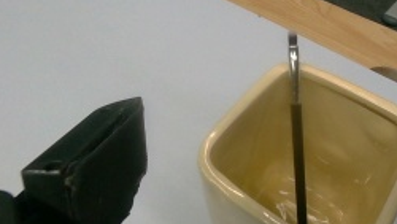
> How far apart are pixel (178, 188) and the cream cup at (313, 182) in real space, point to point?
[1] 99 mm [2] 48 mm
1
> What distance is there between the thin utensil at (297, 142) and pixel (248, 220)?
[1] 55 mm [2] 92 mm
1
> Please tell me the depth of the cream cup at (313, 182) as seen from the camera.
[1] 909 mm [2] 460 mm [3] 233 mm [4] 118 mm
3
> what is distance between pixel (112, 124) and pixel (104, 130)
3 mm
